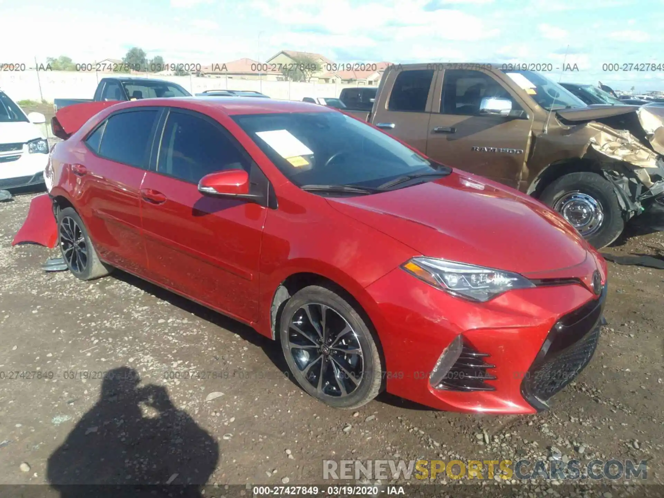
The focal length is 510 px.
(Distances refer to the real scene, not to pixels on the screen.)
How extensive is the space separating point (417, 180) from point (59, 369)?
2639 mm

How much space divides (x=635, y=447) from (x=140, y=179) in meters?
3.44

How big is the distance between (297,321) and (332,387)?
42 centimetres

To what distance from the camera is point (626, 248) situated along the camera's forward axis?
5539 millimetres

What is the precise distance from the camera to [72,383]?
10.3 ft

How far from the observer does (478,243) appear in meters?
2.50

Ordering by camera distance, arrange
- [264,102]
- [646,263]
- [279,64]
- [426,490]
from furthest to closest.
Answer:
[279,64]
[646,263]
[264,102]
[426,490]

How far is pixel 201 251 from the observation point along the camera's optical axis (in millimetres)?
3268

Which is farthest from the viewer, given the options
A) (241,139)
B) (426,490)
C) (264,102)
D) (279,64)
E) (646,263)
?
(279,64)

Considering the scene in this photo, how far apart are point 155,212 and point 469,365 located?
2338 millimetres

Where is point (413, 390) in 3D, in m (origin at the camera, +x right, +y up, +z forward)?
(0.40, -0.70, 2.49)

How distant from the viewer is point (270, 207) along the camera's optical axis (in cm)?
290

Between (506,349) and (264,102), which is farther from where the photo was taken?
(264,102)

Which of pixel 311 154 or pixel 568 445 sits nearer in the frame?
pixel 568 445

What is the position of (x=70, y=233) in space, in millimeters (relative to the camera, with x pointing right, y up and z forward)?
(-2401, 144, 4641)

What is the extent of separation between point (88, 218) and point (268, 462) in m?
2.78

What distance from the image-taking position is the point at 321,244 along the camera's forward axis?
104 inches

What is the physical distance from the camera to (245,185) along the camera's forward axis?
289 cm

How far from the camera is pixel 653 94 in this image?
3209 centimetres

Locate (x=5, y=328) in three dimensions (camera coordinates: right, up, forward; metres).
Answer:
(-2.49, -0.60, 3.85)

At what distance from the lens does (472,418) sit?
2.79 metres

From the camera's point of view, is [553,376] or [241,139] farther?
[241,139]

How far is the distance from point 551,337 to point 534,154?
3.42 m
